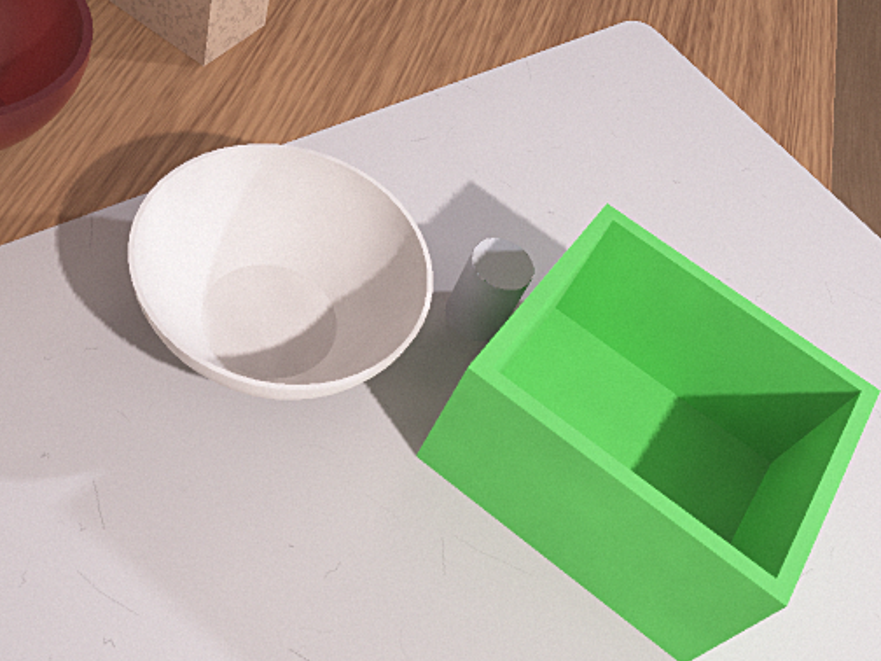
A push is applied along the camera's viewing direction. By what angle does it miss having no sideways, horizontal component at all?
about 37 degrees
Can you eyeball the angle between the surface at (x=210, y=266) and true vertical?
about 46 degrees
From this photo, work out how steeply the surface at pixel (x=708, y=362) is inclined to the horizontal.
about 90 degrees
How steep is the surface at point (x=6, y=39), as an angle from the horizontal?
about 51 degrees
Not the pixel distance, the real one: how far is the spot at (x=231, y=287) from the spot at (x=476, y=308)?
about 4.0 in
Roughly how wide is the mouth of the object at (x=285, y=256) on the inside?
about 4.4 in
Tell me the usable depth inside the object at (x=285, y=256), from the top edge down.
about 1.7 in
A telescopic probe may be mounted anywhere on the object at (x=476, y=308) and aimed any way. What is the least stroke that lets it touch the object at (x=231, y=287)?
about 0.9 in
